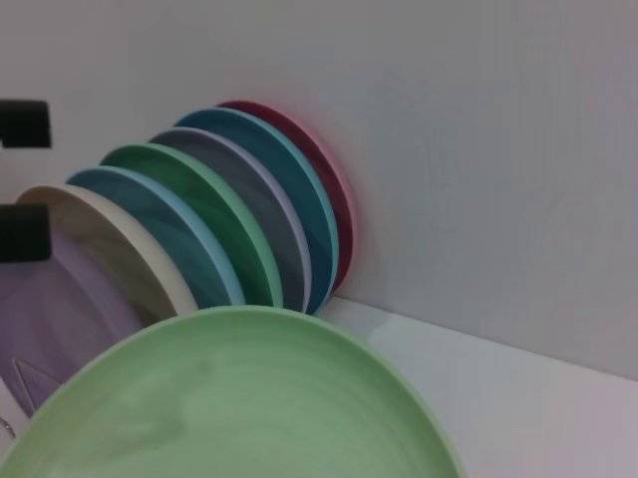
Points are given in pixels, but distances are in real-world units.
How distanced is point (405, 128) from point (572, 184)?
0.396 feet

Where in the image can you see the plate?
[230, 399]

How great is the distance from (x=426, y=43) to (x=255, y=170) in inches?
5.59

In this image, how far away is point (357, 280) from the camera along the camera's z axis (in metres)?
0.546

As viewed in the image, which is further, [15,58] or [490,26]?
[15,58]

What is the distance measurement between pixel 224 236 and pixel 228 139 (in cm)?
10.1

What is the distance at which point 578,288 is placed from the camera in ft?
1.442

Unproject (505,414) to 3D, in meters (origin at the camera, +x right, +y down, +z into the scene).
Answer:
(0.132, 0.128, 0.447)

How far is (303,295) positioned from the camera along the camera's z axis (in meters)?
0.439

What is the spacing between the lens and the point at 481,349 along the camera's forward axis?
1.637 feet

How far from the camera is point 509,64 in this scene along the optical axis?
38.1 cm

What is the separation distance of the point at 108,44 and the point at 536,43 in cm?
37.2

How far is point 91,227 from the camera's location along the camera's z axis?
36.1cm

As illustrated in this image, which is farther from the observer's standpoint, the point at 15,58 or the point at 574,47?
the point at 15,58

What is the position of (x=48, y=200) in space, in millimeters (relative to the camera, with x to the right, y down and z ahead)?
(-176, -25, 386)

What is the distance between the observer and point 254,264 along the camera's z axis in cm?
39.3

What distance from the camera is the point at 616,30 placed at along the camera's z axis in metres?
0.344
